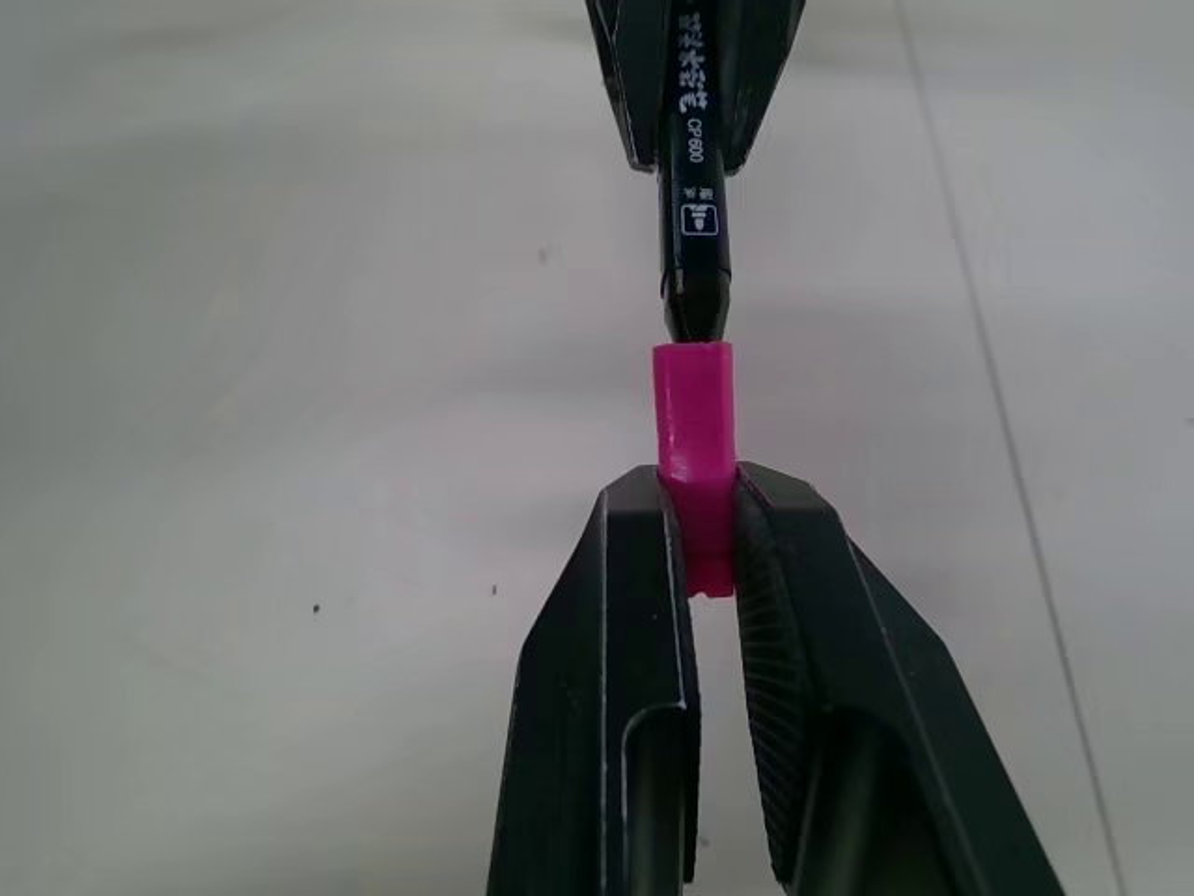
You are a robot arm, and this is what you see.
the cap at pixel column 693, row 450 len (m):
0.032
